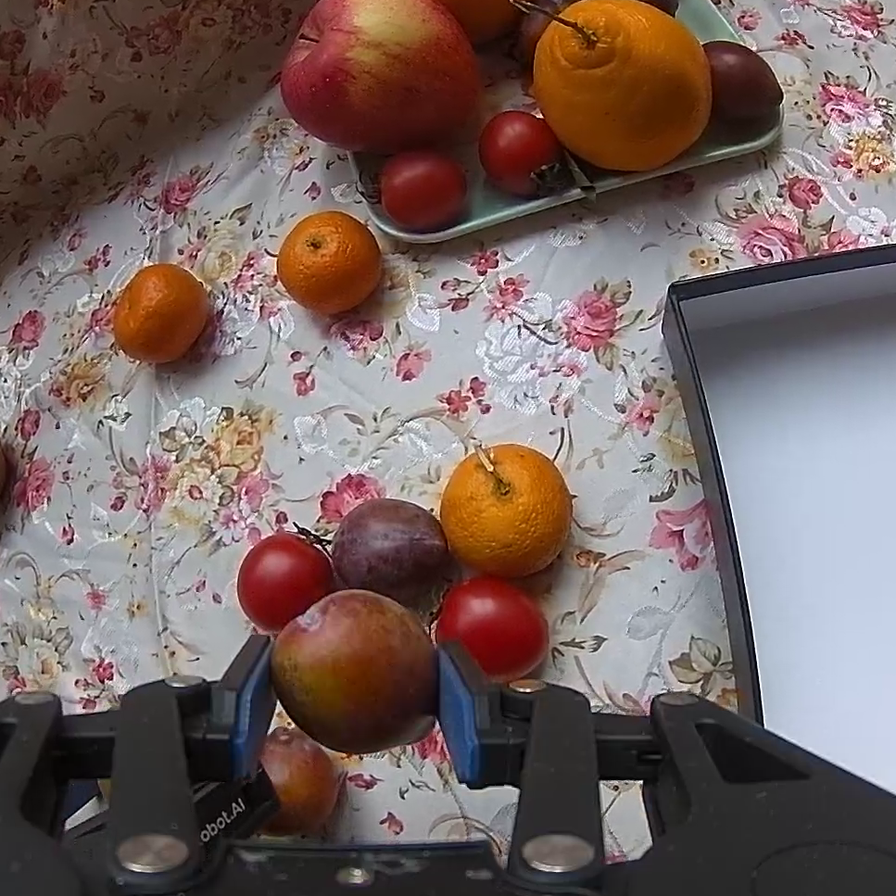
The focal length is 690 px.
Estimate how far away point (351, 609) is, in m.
0.12
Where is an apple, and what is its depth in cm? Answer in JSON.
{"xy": [379, 72], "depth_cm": 21.2}
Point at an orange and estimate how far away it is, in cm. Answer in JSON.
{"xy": [508, 503], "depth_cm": 20.6}
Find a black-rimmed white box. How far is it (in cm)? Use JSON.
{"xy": [884, 408], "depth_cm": 19.3}
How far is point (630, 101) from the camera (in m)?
0.19
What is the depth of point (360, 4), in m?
0.21
